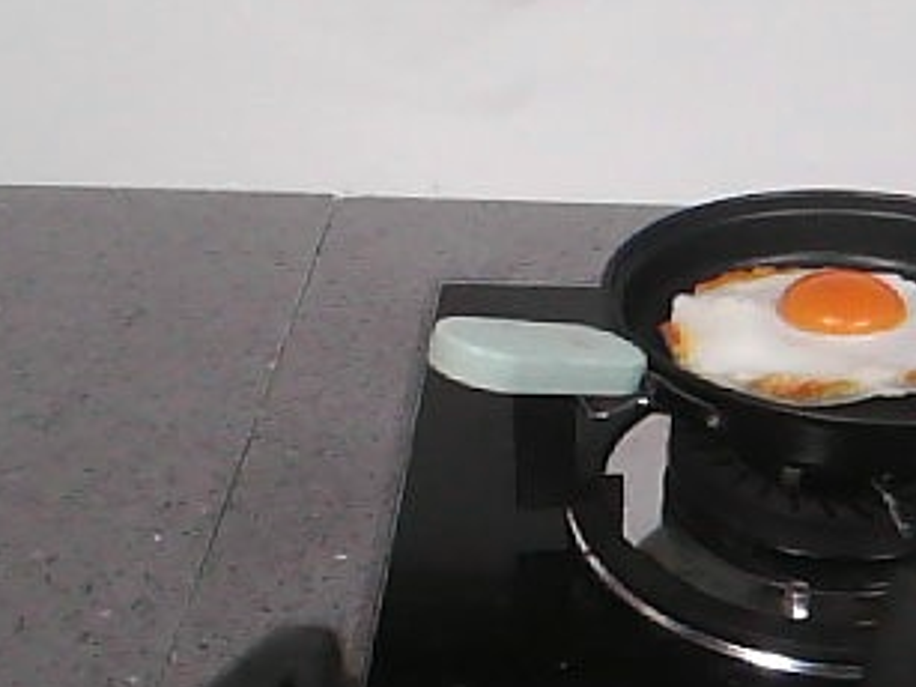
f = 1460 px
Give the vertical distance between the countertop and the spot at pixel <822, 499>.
4.1 cm.
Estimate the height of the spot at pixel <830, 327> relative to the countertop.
7.9 cm.
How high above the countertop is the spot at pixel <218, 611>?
0.0 cm.
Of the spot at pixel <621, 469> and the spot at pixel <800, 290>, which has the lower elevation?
The spot at pixel <621, 469>.
